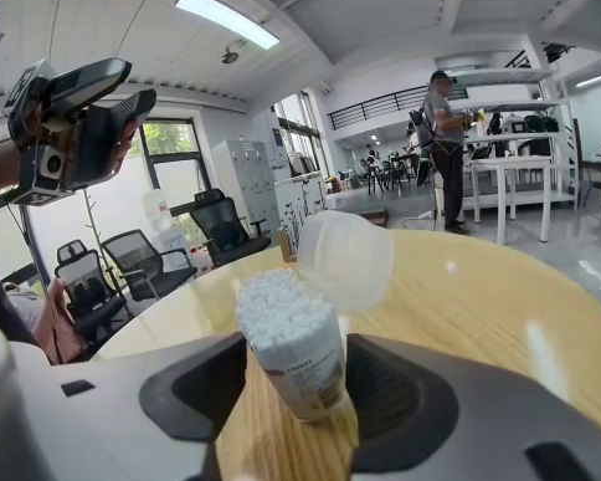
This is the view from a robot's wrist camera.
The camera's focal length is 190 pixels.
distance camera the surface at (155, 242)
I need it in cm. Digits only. 175
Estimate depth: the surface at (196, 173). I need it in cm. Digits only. 290
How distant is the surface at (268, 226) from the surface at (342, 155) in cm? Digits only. 338
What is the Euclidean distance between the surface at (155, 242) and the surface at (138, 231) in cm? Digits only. 25
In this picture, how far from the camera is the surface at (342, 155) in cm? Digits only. 509
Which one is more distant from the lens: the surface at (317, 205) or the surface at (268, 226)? surface at (268, 226)
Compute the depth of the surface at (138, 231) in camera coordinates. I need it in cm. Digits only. 154
